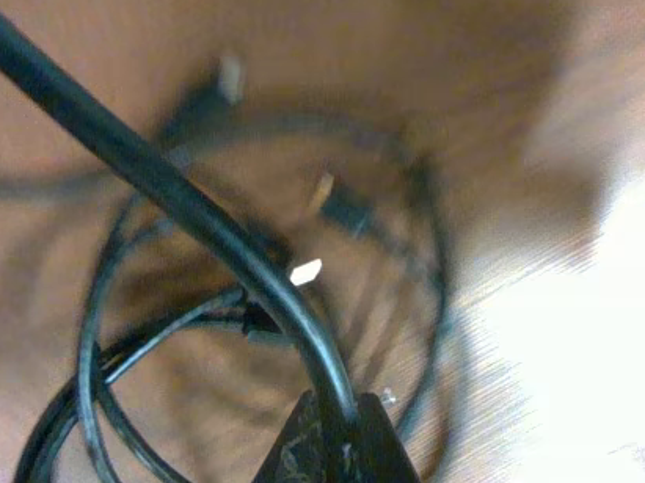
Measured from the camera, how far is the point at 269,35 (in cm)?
24.3

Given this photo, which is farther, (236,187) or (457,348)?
(457,348)

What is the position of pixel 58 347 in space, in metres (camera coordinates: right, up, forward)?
(-0.115, -0.046, 0.229)

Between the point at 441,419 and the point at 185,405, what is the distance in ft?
0.421

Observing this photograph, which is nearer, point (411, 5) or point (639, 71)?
point (411, 5)

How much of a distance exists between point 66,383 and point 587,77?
1.002 feet

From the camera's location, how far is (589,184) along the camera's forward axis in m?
0.275

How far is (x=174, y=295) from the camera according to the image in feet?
0.778

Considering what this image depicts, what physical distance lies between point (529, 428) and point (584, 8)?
0.234 meters

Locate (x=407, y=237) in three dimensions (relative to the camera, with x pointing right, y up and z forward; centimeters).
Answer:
(4.3, 0.2, 25.7)

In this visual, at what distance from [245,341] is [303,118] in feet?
0.360

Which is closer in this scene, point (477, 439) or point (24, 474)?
point (24, 474)

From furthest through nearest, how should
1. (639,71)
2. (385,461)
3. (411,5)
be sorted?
(639,71) > (411,5) > (385,461)

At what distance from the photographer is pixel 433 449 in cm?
26.2

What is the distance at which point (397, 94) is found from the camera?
0.255 metres

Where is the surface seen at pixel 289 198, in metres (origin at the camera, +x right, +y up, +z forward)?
(-0.015, 0.021, 0.246)

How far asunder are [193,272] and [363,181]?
92mm

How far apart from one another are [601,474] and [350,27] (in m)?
0.281

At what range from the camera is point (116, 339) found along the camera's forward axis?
0.233m

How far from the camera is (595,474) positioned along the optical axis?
11.04 inches

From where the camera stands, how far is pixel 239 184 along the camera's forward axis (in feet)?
0.793

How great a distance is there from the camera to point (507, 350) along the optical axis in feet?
0.880

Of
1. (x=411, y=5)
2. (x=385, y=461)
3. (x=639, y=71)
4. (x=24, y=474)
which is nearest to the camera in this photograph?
(x=385, y=461)
